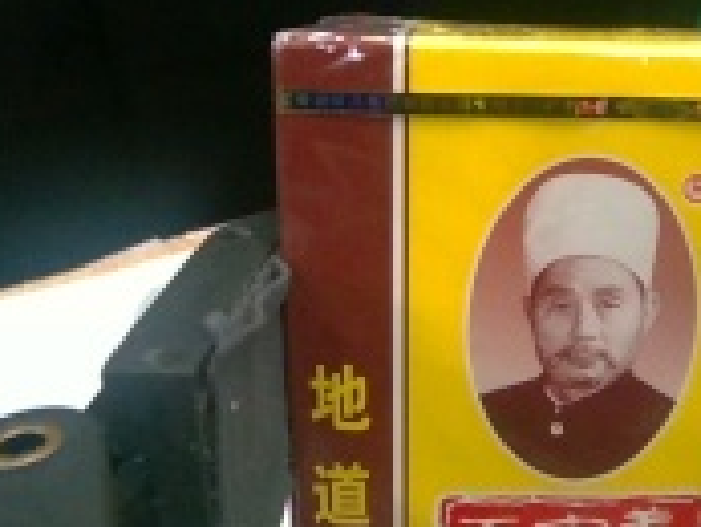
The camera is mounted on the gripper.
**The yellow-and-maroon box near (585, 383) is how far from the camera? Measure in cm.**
~8.9 centimetres.

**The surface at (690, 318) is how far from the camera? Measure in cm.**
~8.5 centimetres.

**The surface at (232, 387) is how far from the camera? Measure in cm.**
~7.7 centimetres.

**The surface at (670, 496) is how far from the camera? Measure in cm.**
~9.1 centimetres.

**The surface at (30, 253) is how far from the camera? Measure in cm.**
~130.2 centimetres.

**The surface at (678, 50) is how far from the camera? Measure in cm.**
~7.9 centimetres.

